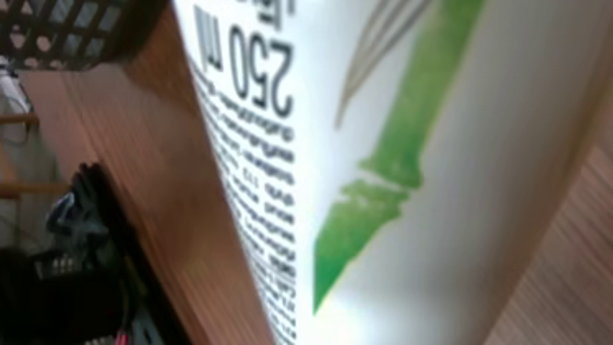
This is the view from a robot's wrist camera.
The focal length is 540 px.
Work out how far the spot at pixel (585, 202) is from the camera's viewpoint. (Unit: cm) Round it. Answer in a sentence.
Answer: From the look of it, the spot at pixel (585, 202) is 29 centimeters from the camera.
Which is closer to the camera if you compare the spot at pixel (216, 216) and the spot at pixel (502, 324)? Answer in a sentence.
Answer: From the camera's viewpoint, the closer of the spot at pixel (216, 216) and the spot at pixel (502, 324) is the spot at pixel (502, 324).
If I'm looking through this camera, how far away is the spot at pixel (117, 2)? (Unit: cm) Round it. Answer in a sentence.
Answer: Looking through the camera, the spot at pixel (117, 2) is about 50 centimeters away.
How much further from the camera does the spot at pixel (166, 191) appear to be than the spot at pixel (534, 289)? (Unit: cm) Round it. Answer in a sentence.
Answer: Taking the spot at pixel (534, 289) as the reference, the spot at pixel (166, 191) is farther away by 23 centimeters.
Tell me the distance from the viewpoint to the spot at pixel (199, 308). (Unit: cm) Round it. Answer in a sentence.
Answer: From where the picture was taken, the spot at pixel (199, 308) is about 50 centimeters away.
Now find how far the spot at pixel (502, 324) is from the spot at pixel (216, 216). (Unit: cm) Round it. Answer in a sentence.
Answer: The distance of the spot at pixel (216, 216) from the spot at pixel (502, 324) is about 26 centimeters.
